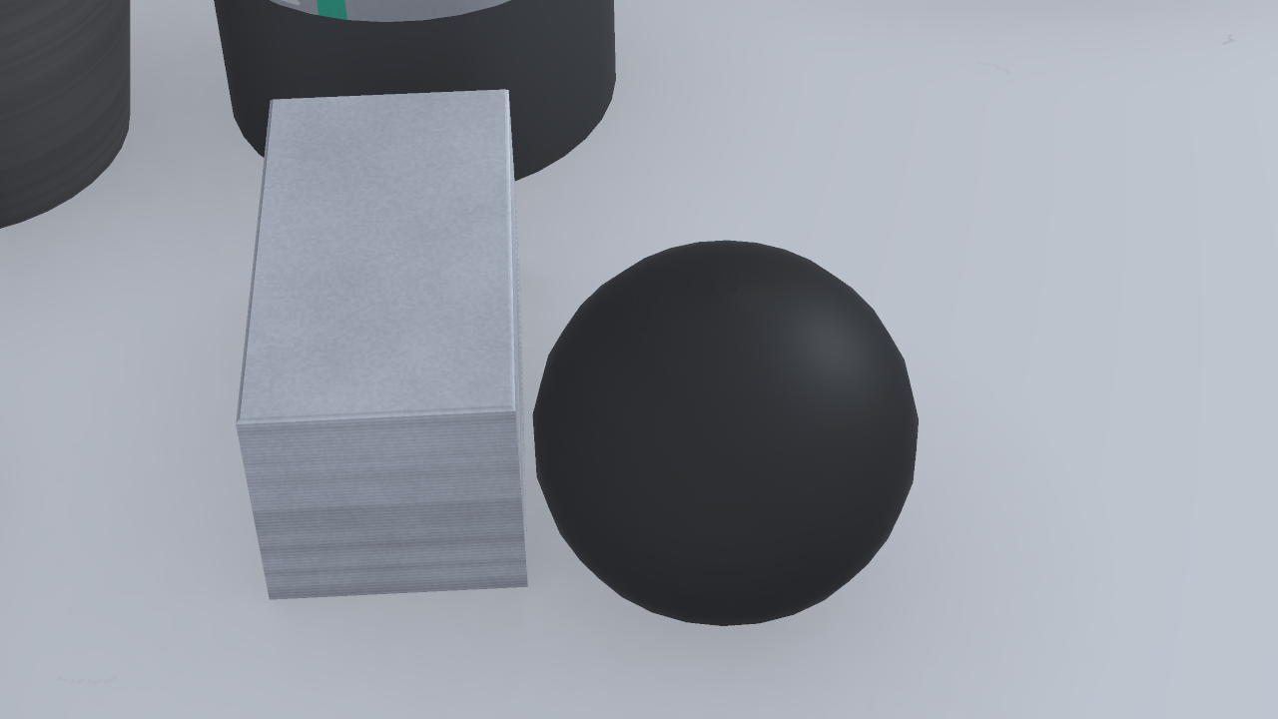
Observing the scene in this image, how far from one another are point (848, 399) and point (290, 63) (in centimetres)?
14.3

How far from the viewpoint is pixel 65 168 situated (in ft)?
1.359

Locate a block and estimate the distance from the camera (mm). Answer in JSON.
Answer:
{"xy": [386, 349], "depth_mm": 332}

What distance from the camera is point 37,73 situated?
393 mm

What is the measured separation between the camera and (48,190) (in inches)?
16.32

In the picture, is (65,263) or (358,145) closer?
(358,145)

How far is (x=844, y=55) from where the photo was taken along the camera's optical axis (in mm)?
450

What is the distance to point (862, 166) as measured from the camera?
42.5 centimetres

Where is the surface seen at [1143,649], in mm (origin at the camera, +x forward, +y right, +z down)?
(339, 76, 44)

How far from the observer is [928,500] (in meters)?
0.362

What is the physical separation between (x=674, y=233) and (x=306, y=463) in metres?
0.107

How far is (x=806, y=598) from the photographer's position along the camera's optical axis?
12.67 inches

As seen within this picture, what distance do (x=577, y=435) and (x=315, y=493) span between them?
0.143 feet

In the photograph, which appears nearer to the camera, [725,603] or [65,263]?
[725,603]

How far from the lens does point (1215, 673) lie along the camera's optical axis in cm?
33.6

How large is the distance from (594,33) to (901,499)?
134mm

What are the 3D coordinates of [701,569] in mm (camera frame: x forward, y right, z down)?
(313, 9, 29)

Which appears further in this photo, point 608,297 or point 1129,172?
point 1129,172
